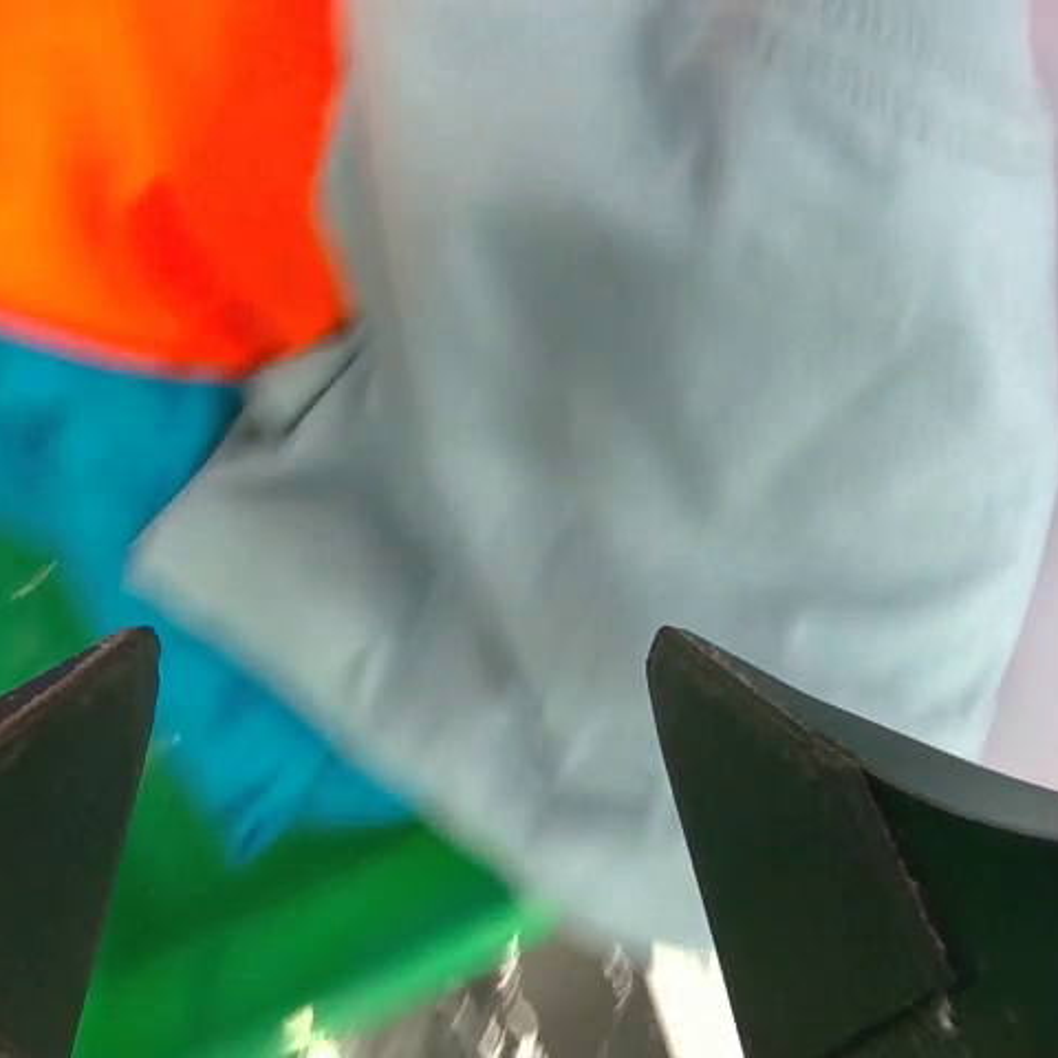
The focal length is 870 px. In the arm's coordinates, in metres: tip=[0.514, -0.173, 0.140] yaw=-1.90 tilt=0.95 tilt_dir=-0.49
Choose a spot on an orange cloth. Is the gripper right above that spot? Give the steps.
Orange cloth: pixel (84, 170)
Going straight down, the gripper lands at: (346, 633)
Offset right in the image ≈ -0.058 m
Offset up in the image ≈ 0.095 m
Image right, in the arm's axes = (cos(yaw), sin(yaw)) = (cos(-1.90), sin(-1.90)) = (-0.323, -0.946)
Image up, in the arm's axes = (-sin(yaw), cos(yaw)) = (0.946, -0.323)
Move = offset right × image right + offset up × image up = -0.058 × (-0.323, -0.946) + 0.095 × (0.946, -0.323) = (0.109, 0.024) m
Target = tip + move = (0.514, -0.173) + (0.109, 0.024) = (0.623, -0.149) m
Length of the move = √(0.109² + 0.024²) = 0.112 m
Lined up (within 0.02 m)? 0.112 ≥ 0.02, so no
